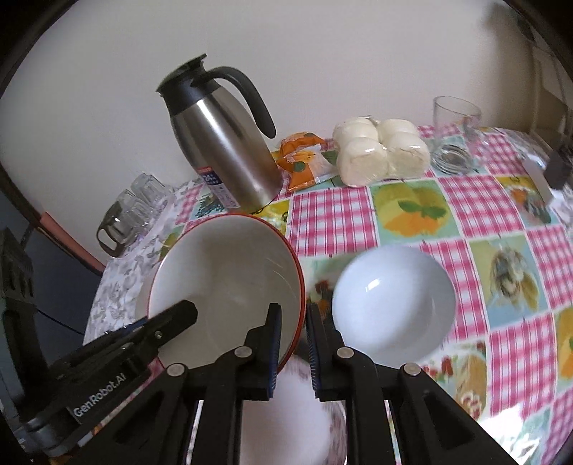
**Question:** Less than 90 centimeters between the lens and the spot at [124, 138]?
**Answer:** yes

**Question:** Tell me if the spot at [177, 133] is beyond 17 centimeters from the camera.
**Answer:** yes

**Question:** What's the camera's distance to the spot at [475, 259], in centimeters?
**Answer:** roughly 19.9 centimeters

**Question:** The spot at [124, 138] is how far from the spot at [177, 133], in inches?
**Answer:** roughly 15.4 inches

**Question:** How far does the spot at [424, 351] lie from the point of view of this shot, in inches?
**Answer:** roughly 5.7 inches

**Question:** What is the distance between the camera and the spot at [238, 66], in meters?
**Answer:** roughly 0.318 meters

